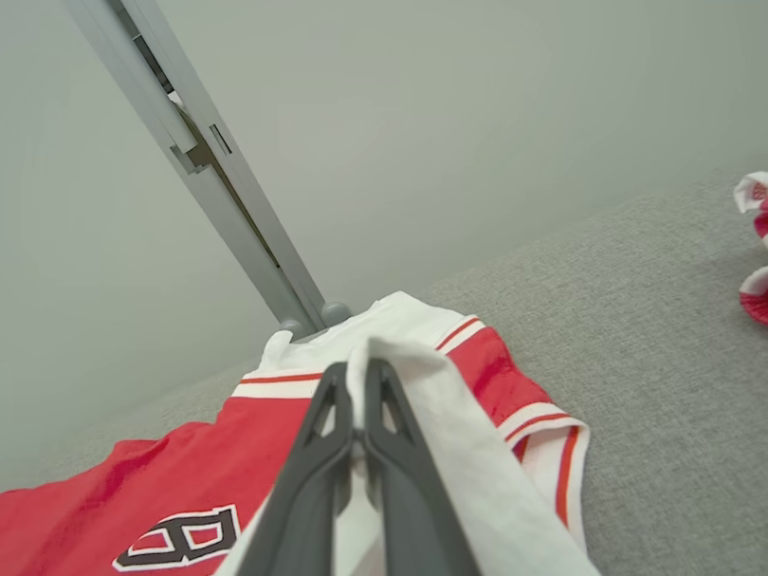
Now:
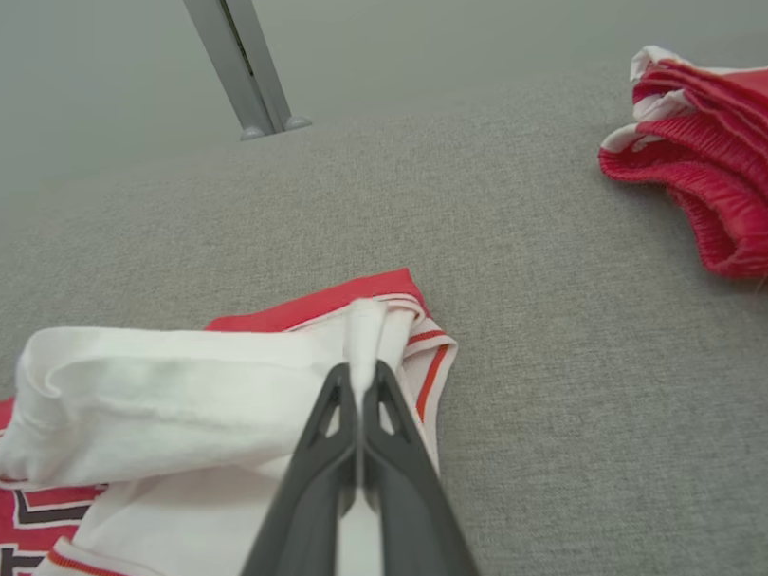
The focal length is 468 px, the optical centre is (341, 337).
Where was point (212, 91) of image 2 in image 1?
[246, 294]
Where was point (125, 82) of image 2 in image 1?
[163, 301]
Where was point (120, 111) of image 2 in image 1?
[160, 328]
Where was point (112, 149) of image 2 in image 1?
[154, 363]
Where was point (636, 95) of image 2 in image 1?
[761, 227]
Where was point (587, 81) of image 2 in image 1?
[654, 217]
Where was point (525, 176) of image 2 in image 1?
[648, 340]
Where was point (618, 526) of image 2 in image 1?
out of view
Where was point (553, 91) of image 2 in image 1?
[621, 235]
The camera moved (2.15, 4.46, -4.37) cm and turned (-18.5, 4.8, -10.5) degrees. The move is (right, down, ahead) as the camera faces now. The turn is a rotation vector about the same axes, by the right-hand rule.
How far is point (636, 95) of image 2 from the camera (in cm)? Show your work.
Same point in image 1: (761, 227)
Lens distortion: too large to triangulate
Depth by eye: about 22.1 cm
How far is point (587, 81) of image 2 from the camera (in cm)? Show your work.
Same point in image 1: (654, 217)
Lens distortion: small
With the camera's turn undone = (654, 217) rotated by (18.5, -4.8, 10.5) degrees = (666, 113)
Disparity in x = 666 - 587 = 79 px
Pixels from centre = 666 - 341 = 325 px
Depth = (focal length * move right - pixels from centre * move ahead) / disparity = (468 * 2.15 - 325 * (-4.37)) / 79 = (1006.2 - (-1420.25)) / 79 = 2426.45 / 79 = 30.7 cm
